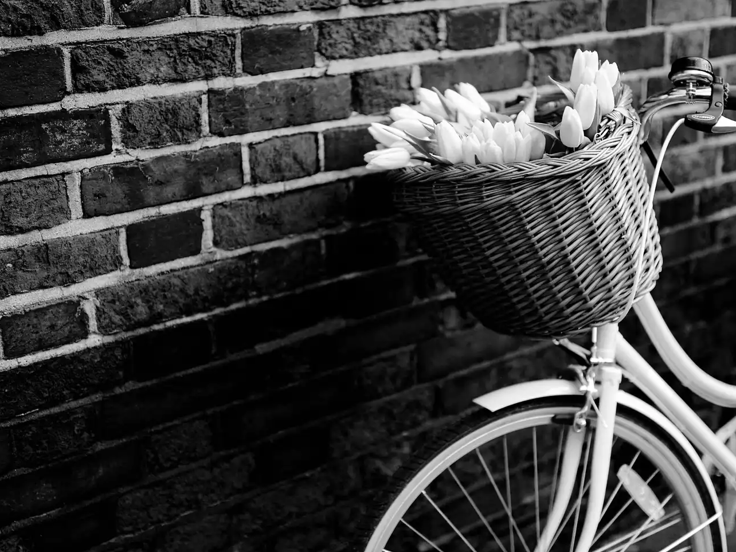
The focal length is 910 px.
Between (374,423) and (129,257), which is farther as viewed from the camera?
(374,423)

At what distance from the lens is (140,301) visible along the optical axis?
1684mm

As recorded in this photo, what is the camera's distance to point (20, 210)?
153 cm

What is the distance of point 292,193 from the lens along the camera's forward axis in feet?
5.93

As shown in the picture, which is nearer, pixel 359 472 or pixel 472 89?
pixel 472 89

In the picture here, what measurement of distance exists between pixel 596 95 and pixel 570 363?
1034mm

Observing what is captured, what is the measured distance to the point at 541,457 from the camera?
2.35 metres

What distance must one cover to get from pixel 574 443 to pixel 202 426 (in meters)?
0.72

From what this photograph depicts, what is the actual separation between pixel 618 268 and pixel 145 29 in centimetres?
89

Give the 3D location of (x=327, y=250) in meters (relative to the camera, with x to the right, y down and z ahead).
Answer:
(-0.08, -0.05, 1.87)

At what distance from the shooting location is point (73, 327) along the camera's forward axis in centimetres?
162

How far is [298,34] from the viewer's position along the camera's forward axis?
68.6 inches

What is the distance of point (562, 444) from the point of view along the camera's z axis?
2.37 metres

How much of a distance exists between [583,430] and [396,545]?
708mm

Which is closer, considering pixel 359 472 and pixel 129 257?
pixel 129 257

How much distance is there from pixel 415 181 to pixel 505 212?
5.7 inches

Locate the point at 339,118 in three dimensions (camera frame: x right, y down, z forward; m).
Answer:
(-0.06, -0.31, 1.83)

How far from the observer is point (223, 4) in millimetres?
1654

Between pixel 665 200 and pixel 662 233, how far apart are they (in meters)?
0.09

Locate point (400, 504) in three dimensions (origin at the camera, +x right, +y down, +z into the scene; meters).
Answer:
(0.06, 0.40, 1.59)

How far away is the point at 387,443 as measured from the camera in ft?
6.76
